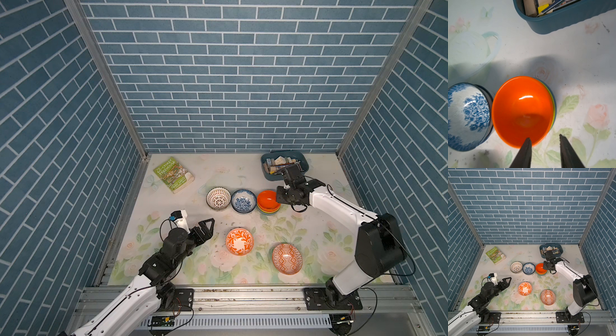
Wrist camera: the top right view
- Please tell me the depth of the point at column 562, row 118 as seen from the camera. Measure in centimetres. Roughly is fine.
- 20 centimetres
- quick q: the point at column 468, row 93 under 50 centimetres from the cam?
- Yes
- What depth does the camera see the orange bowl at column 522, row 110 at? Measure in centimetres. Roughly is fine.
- 20 centimetres
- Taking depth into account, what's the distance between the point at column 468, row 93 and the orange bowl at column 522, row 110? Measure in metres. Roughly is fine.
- 0.12 metres
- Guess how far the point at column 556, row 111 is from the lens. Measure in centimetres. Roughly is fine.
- 21 centimetres
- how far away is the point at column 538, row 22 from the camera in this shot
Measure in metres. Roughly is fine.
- 0.18 metres
